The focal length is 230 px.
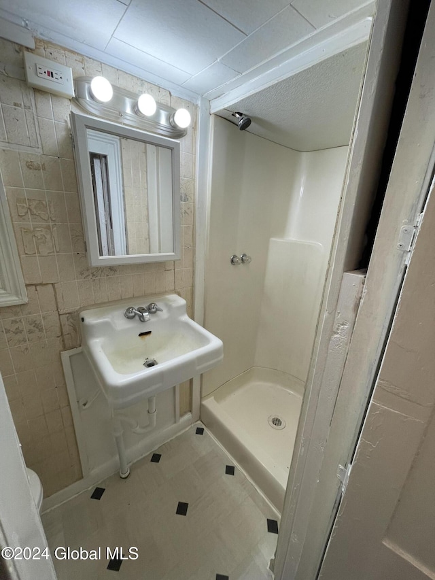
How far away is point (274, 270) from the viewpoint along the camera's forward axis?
180cm

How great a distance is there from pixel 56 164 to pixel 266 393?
1980 mm

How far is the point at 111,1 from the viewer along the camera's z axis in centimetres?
64

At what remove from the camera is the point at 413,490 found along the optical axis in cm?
37

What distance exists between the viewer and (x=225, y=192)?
1334 millimetres

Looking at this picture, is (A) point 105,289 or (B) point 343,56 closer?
(B) point 343,56

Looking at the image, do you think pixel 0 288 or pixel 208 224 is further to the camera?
pixel 208 224

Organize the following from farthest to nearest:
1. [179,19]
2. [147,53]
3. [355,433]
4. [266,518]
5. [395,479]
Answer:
[266,518]
[147,53]
[179,19]
[355,433]
[395,479]

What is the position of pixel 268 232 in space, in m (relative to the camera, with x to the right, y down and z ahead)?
(0.38, -0.43, 1.71)

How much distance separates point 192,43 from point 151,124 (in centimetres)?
33

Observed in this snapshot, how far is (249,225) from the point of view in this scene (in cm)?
155

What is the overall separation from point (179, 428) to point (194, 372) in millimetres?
867

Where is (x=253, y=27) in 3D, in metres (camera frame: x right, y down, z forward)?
(0.11, -0.81, 0.70)

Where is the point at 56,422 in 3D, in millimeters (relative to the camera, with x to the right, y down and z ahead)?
(-766, 632, 1089)

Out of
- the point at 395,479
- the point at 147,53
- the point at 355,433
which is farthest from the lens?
the point at 147,53

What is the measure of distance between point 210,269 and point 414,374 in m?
1.15

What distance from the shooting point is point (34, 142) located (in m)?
0.80

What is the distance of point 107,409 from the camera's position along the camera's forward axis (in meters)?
1.23

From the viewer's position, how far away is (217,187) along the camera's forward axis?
50.4 inches

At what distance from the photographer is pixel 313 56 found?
75 cm

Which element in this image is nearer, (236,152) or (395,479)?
(395,479)

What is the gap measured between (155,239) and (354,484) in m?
1.10

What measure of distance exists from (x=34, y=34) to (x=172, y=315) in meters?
1.15
